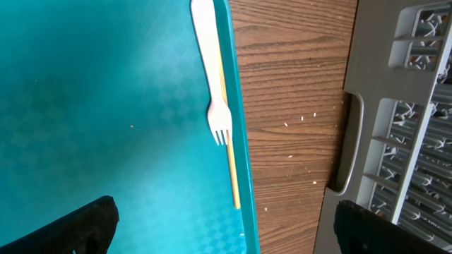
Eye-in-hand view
With respect to the gripper tips, the lateral displacement of the white fork is 2.2 cm to the left.
Depth-wise, along the approach, the white fork lies in front of the fingers by 17.0 cm.
